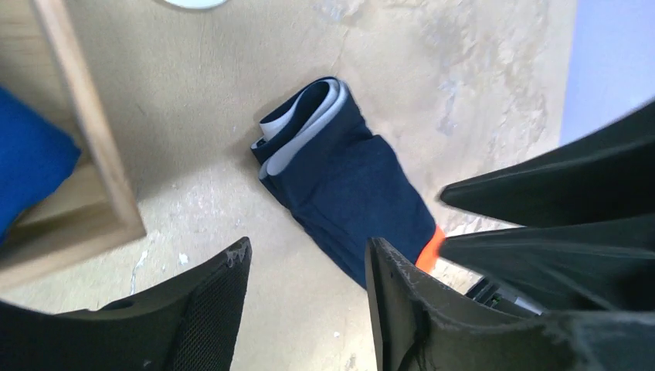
sideways alignment to the wooden tray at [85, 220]: 0.097m to the left.
distance from camera to the wooden tray: 0.139m.
the fabric at [333, 177] left-right offset from the fingertips: 0.008m to the right.
forward distance from the fingertips along the gripper's axis to the fabric at [333, 177]: 0.080m.
